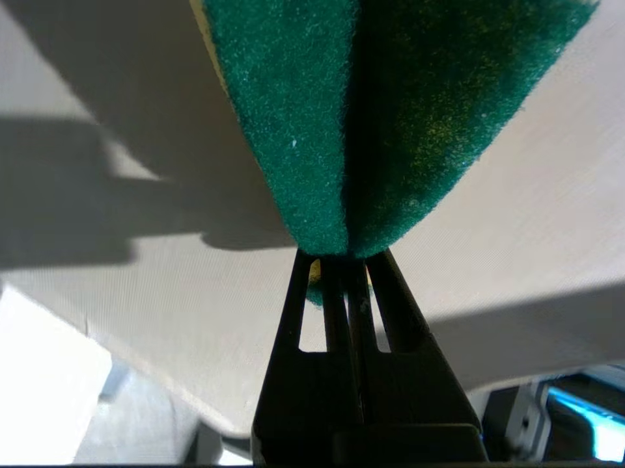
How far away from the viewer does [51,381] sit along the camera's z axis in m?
0.285

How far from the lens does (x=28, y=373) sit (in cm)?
27.4

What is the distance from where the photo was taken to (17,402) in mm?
272

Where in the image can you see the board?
[571, 194]

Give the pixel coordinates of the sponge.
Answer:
(357, 117)

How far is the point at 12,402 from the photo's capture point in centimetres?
27.0

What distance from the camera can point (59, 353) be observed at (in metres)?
0.289
